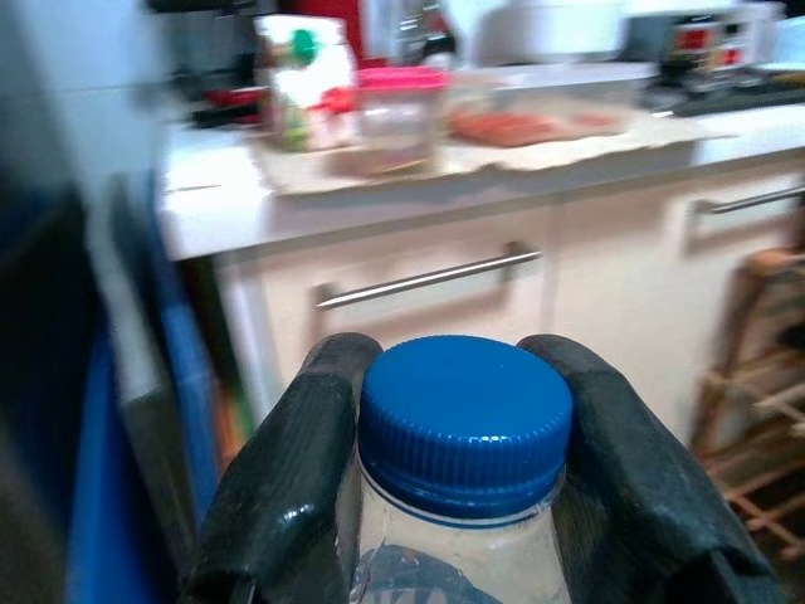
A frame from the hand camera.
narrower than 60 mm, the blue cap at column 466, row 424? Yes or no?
yes
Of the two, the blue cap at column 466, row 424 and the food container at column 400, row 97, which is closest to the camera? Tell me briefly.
Should be the blue cap.
